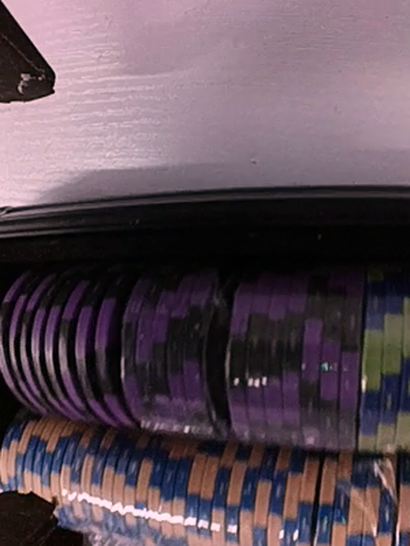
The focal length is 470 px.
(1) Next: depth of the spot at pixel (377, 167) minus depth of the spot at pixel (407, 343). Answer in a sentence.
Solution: The front-to-back separation from the spot at pixel (407, 343) back to the spot at pixel (377, 167) is 3.4 cm.
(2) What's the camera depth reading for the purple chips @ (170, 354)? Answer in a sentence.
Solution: The range from the camera to the purple chips @ (170, 354) is 8.5 cm.
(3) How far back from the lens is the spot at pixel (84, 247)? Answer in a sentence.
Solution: The distance between the lens and the spot at pixel (84, 247) is 10.2 cm.
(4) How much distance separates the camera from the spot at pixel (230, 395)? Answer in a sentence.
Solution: The camera sees the spot at pixel (230, 395) at a depth of 8.2 cm.
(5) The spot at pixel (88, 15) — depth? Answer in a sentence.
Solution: The estimated depth of the spot at pixel (88, 15) from the camera is 11.9 cm.
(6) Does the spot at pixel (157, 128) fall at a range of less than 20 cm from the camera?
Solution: yep
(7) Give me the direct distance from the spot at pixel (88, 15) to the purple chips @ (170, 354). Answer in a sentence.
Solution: Between the spot at pixel (88, 15) and the purple chips @ (170, 354), the distance is 10.0 cm.
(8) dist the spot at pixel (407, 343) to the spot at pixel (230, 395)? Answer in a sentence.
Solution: The estimated distance from the spot at pixel (230, 395) to the spot at pixel (407, 343) is 3.3 cm.
